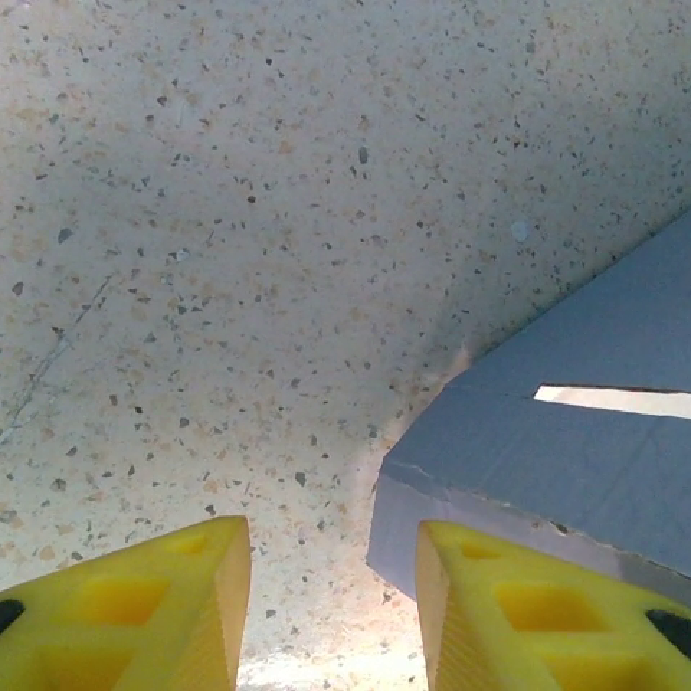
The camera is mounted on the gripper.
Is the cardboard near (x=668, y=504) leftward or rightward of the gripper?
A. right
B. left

A

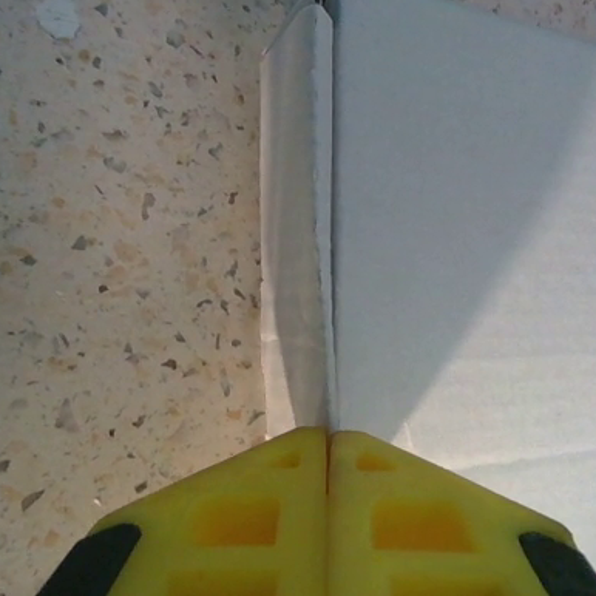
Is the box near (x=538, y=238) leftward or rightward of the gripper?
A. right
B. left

A

